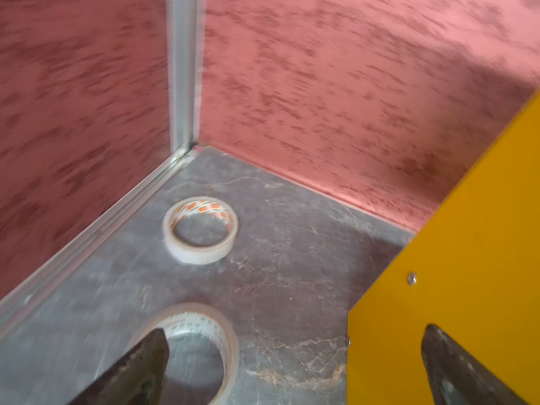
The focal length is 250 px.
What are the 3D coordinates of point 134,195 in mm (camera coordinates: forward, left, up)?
(442, 218, 12)

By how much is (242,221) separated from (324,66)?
25.7 cm

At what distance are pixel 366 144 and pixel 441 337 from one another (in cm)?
39.3

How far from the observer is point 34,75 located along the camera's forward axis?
0.254 m

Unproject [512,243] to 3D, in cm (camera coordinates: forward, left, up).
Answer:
(13.0, -13.5, -2.1)

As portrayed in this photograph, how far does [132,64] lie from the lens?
35.2 centimetres

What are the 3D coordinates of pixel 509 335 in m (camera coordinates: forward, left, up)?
(0.119, -0.121, -0.063)

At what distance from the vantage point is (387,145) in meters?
0.419

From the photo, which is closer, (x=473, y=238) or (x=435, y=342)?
(x=435, y=342)

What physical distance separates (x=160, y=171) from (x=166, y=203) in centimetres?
11.6

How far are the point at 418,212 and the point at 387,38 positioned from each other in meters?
0.301

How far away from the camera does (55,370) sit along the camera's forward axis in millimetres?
243

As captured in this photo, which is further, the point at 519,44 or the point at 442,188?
the point at 442,188

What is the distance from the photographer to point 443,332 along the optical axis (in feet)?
0.269

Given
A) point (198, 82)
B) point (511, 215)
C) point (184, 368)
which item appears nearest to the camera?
point (511, 215)

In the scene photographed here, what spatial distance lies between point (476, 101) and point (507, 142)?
25.9 cm

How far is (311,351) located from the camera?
0.956ft

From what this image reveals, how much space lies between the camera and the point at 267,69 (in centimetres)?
41.4

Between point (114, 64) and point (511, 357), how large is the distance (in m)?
0.436

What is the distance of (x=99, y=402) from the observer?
70 millimetres

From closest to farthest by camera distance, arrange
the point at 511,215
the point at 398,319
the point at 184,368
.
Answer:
1. the point at 511,215
2. the point at 398,319
3. the point at 184,368

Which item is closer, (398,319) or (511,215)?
(511,215)

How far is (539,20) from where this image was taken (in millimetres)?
270
